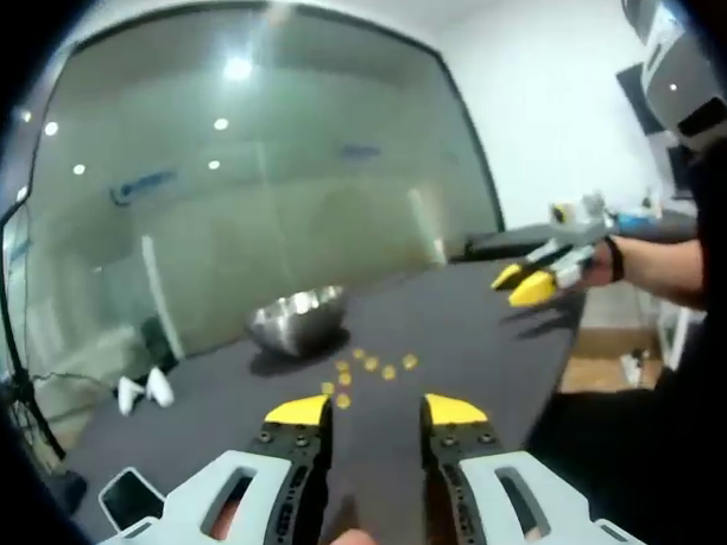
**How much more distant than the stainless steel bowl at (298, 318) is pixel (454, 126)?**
roughly 36.4 in

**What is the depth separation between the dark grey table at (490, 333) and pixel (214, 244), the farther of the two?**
roughly 13.3 in

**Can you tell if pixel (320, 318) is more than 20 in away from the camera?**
no

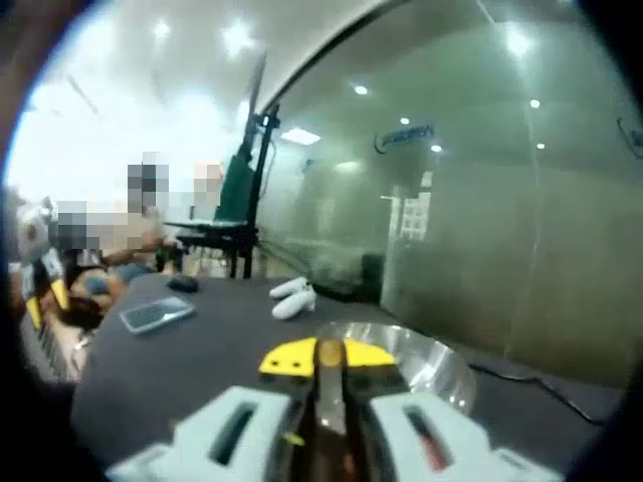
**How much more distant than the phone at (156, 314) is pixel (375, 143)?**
roughly 15.1 in

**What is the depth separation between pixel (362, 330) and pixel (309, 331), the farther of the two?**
roughly 5.4 in

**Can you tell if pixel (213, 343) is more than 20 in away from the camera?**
no

